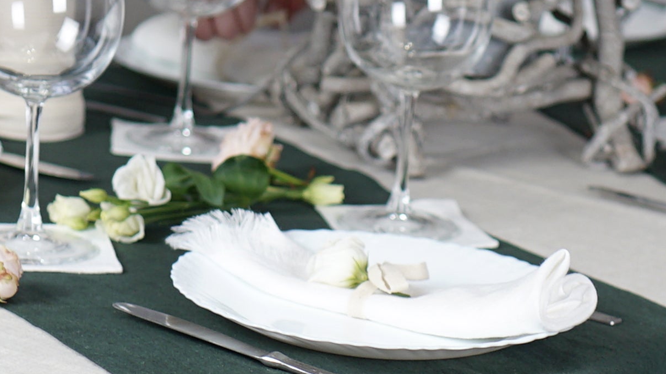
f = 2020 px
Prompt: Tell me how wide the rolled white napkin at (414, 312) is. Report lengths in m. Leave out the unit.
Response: 0.054

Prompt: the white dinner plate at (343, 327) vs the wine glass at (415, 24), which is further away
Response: wine glass

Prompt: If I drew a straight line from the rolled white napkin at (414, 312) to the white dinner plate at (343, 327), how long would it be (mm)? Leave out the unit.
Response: 45

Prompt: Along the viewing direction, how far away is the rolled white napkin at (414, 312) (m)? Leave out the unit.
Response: 1.267

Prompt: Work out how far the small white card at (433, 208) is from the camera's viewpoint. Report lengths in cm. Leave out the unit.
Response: 159.6

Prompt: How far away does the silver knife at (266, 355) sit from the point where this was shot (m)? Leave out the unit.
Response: 1.225

